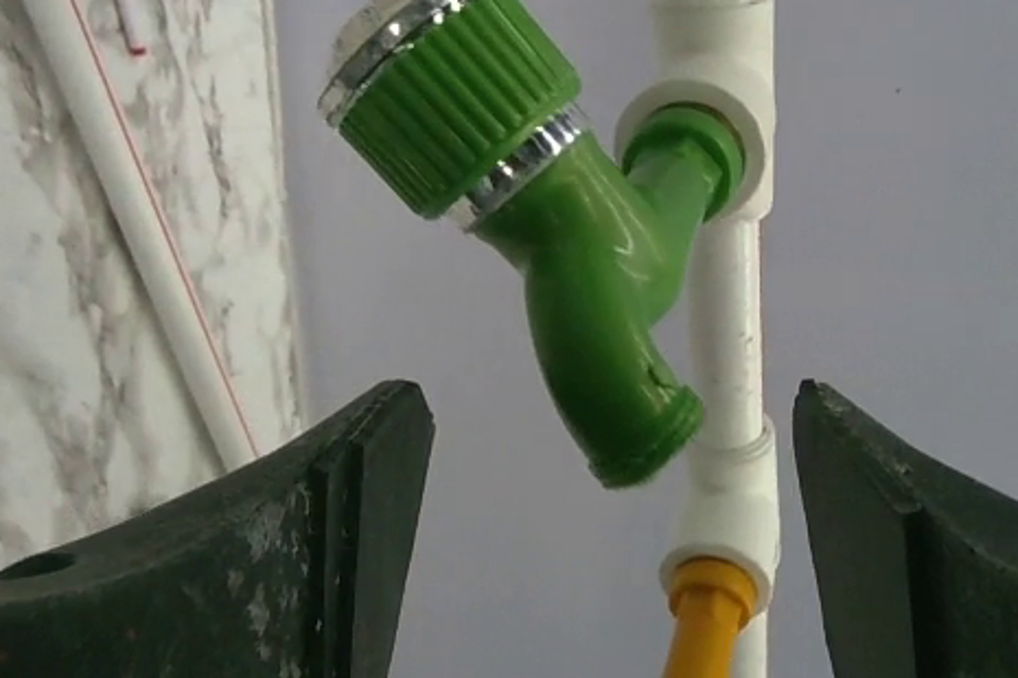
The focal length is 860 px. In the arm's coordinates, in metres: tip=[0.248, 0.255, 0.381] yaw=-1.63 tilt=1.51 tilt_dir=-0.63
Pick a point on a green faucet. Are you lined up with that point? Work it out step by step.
Green faucet: at (565, 228)
Going straight down, the gripper lands: left of the picture
Error right in the picture ≈ -0.016 m, ignoring height (the point only appears right of the landing spot because of the viewpoint)
Error up in the picture ≈ 0.026 m
Picture right, in the arm's axes = (cos(yaw), sin(yaw)) = (cos(-1.63), sin(-1.63)) = (-0.059, -0.998)
Picture up, in the arm's axes = (-sin(yaw), cos(yaw)) = (0.998, -0.059)
Move = error right * picture right + error up * picture up = -0.016 * (-0.059, -0.998) + 0.026 * (0.998, -0.059) = (0.027, 0.014) m
Target = tip + move = (0.248, 0.255) + (0.027, 0.014) = (0.275, 0.269) m
Distance to move = sqrt(0.027^2 + 0.014^2) = 0.030 m
Lined up (within 0.02 m)? 0.030 >= 0.02, so no
